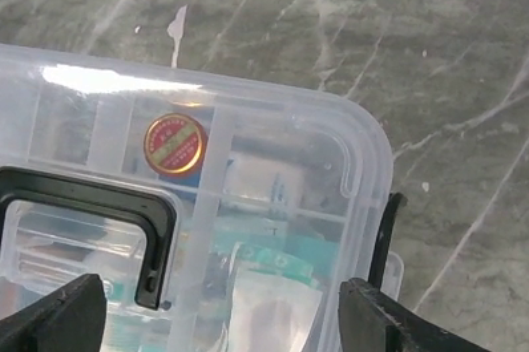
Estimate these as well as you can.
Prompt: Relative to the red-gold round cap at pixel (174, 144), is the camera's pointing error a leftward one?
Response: no

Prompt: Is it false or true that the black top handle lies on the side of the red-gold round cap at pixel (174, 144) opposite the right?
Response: true

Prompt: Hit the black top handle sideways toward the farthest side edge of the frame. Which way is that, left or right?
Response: right

